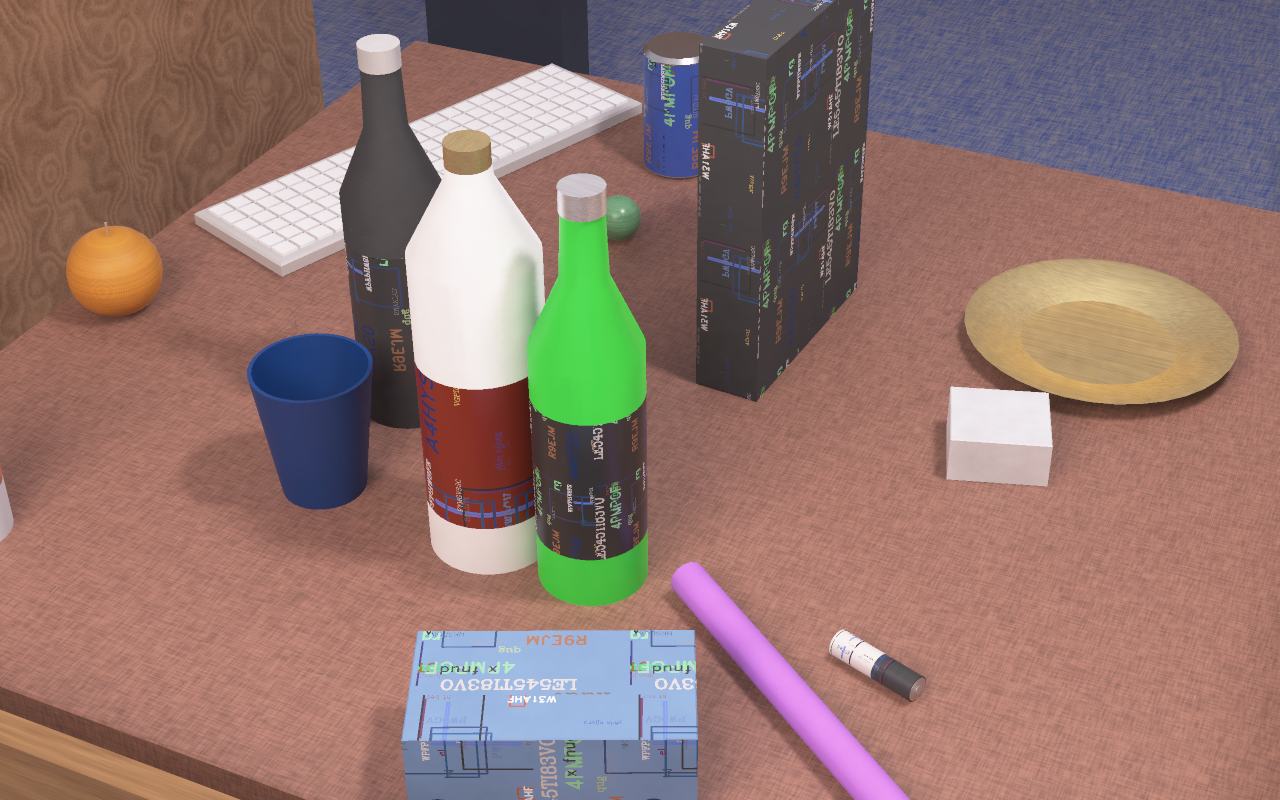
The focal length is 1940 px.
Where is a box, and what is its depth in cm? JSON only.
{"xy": [778, 183], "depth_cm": 142.1}
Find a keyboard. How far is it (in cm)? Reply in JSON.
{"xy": [508, 112], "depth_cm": 188.1}
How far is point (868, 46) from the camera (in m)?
1.507
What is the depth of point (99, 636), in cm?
129.0
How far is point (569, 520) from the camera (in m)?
1.271
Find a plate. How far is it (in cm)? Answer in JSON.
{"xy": [1101, 331], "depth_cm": 157.6}
